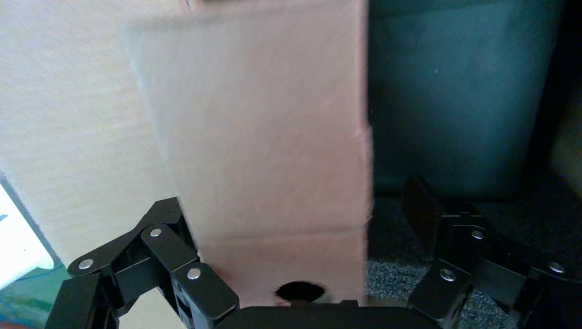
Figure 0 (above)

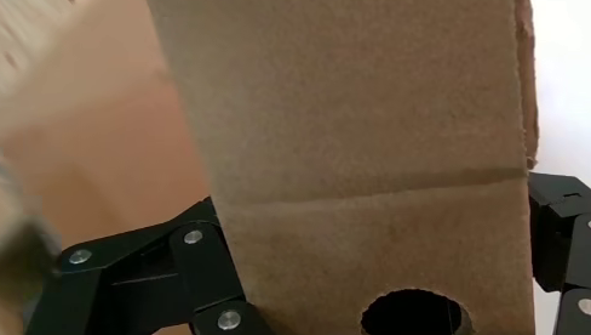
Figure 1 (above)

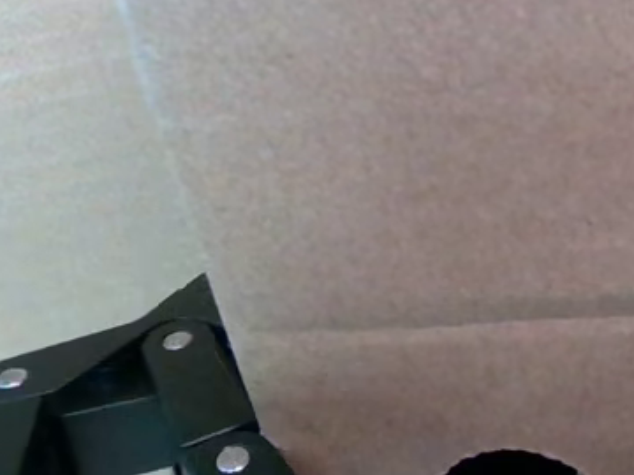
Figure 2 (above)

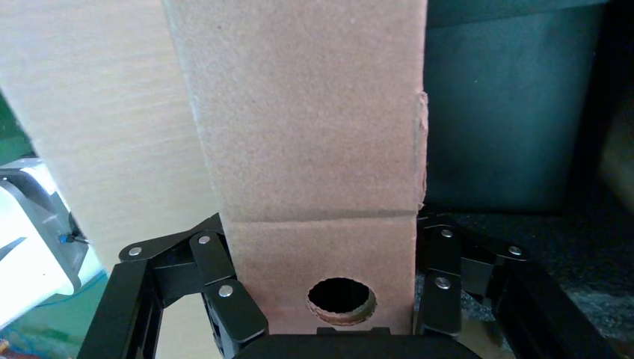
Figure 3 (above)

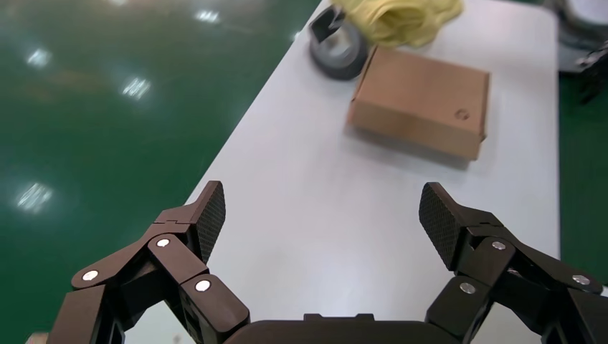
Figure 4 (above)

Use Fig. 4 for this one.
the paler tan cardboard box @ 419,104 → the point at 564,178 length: 31.1 centimetres
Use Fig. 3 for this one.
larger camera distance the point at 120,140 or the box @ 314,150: The point at 120,140
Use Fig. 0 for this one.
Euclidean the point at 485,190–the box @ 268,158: 27.4 centimetres
